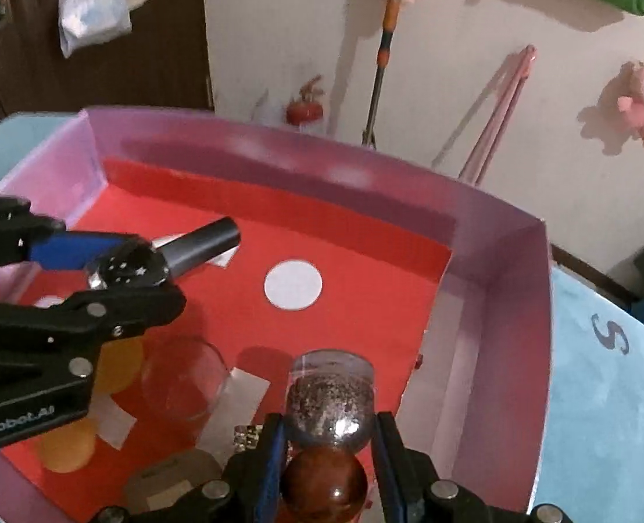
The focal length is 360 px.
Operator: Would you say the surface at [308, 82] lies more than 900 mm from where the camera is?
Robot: Yes
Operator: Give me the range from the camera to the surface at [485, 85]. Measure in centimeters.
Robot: 91.1 cm
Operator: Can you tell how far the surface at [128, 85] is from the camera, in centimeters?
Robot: 90.1 cm
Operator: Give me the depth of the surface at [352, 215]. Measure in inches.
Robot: 7.7 in
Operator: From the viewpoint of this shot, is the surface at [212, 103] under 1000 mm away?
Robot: No
